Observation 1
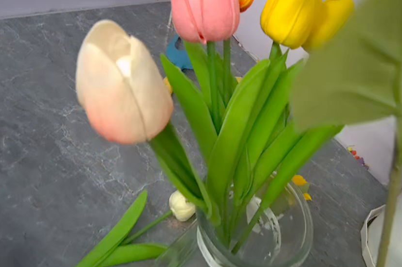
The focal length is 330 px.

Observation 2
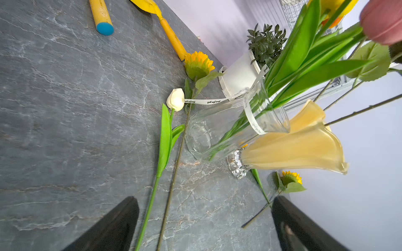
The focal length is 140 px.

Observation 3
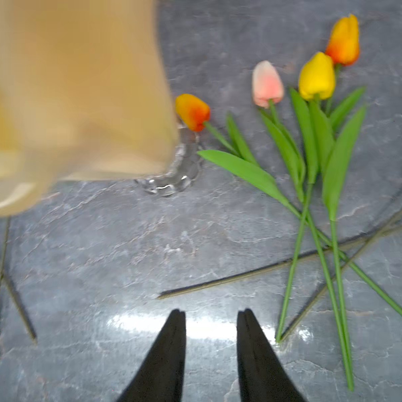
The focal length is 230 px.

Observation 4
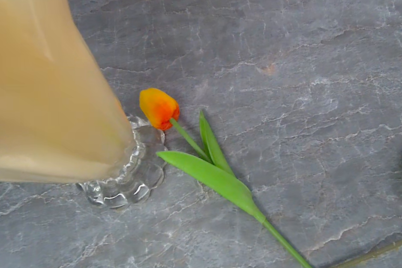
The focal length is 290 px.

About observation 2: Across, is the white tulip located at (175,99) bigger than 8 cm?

no

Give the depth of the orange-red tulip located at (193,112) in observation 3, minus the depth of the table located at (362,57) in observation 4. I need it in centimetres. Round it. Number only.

-7

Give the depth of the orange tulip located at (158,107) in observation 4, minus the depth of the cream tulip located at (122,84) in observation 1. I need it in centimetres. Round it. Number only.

16

